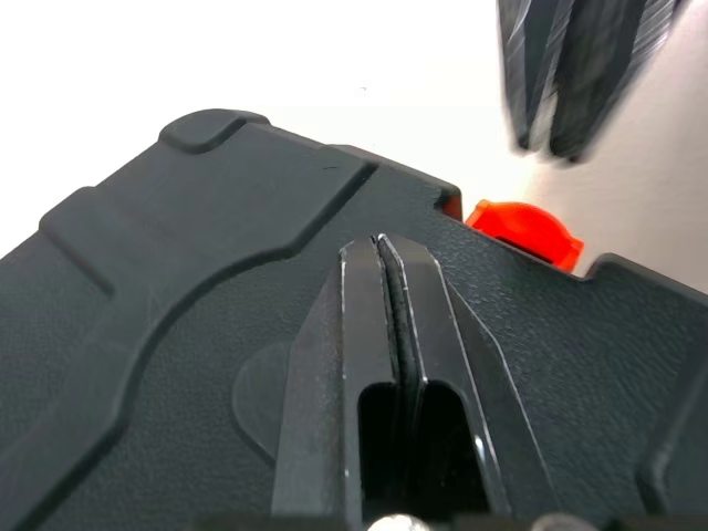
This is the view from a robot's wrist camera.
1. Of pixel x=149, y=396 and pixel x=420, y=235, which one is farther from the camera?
From the camera's viewpoint, the farther of pixel x=420, y=235 and pixel x=149, y=396 is pixel x=420, y=235.
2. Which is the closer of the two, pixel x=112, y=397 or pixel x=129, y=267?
Depth-wise, of pixel x=112, y=397 and pixel x=129, y=267, the nearer is pixel x=112, y=397.
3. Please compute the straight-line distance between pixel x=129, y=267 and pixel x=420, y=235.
Pixel x=129, y=267 and pixel x=420, y=235 are 9.3 cm apart.
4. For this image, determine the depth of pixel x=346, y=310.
In this image, the depth of pixel x=346, y=310 is roughly 6.7 cm.
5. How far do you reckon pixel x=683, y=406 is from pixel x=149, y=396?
A string stretched from pixel x=683, y=406 to pixel x=149, y=396 would measure 12.4 cm.
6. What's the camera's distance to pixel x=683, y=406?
The camera sees pixel x=683, y=406 at a depth of 9.5 cm.
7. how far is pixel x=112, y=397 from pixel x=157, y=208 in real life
Pixel x=157, y=208 and pixel x=112, y=397 are 7.4 cm apart.
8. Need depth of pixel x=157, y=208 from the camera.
Pixel x=157, y=208 is at a depth of 15.7 cm.
